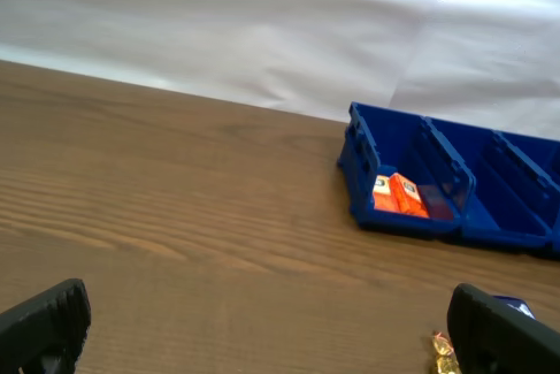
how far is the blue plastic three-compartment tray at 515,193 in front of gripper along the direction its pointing 12.4 in
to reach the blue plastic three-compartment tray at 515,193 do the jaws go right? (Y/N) Y
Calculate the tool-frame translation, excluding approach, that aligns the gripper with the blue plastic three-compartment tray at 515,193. 10.7 in to the right, 5.6 in down
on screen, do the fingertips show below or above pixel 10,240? below
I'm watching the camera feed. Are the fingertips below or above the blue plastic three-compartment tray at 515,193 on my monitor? below
